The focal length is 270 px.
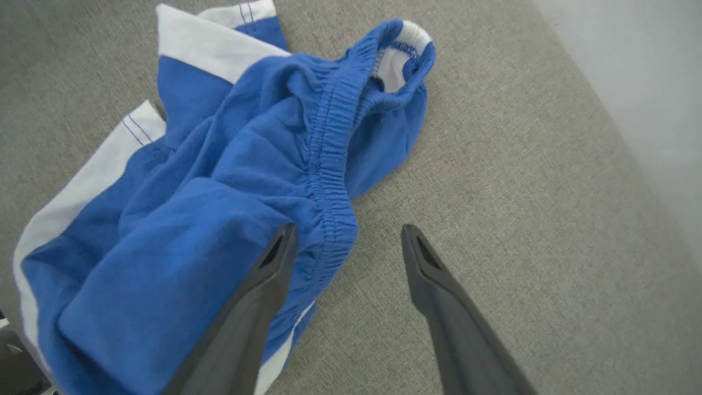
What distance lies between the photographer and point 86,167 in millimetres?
153

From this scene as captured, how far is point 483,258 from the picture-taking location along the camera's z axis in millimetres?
187

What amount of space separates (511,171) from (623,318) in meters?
0.158

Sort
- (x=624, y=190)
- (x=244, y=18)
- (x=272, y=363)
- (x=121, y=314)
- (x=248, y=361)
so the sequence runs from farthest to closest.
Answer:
1. (x=624, y=190)
2. (x=244, y=18)
3. (x=272, y=363)
4. (x=121, y=314)
5. (x=248, y=361)

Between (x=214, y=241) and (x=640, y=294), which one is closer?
(x=214, y=241)

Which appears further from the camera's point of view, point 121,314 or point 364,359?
point 364,359

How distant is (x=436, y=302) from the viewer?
73 mm

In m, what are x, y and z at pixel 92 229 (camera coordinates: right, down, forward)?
(-0.141, 0.018, 0.144)

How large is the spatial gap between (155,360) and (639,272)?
1.120 feet

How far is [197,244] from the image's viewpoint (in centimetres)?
9.4

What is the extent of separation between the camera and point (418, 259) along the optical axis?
0.086 m

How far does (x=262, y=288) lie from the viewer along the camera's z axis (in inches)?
2.98

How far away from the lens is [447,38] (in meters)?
0.206

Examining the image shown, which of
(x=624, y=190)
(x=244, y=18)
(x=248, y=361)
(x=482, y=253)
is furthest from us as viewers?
(x=624, y=190)

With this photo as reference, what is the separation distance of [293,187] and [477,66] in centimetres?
18.3

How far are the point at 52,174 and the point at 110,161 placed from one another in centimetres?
4.6

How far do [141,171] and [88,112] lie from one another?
6.0cm

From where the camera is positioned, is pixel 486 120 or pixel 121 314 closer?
pixel 121 314

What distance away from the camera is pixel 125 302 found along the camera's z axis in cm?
9.2

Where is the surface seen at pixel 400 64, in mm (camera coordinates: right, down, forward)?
(32, -82, 167)

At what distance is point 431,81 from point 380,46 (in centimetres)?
6.2

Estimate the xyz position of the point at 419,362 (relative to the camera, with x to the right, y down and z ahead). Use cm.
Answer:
(4.6, 10.9, 17.6)

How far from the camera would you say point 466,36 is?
0.211m
